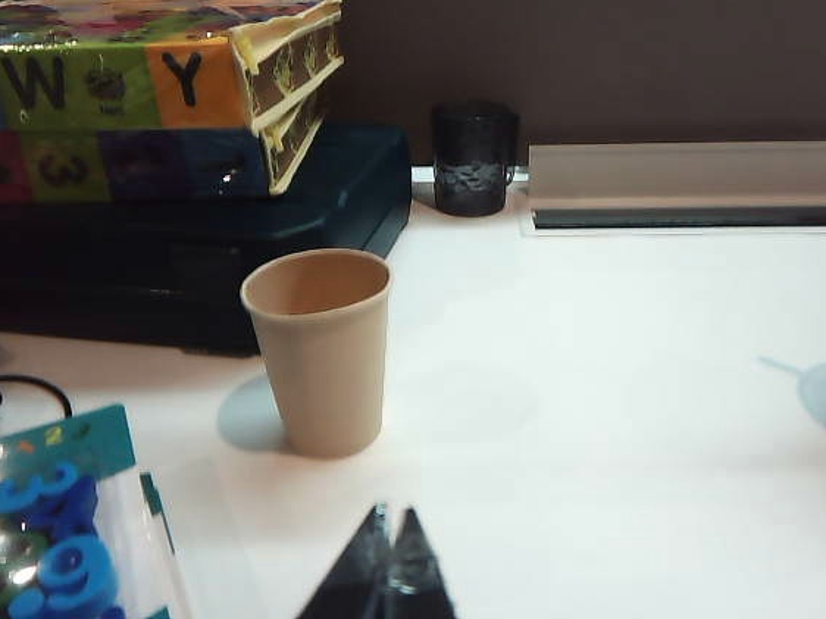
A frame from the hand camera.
Find the true width of the beige cup at <321, 350>. I need it in cm. Number only.
Answer: 6.2
will need to grip the dark mug at <473, 156>, how wide is it
I need it in cm. Number only.
Answer: 8.4
Which object lies further away from the lens, the dark mug at <473, 156> or the box at <150, 97>?
Answer: dark mug
Please tell me how long the beige cup at <321, 350> is. I need it in cm. Number only.
Answer: 11.1
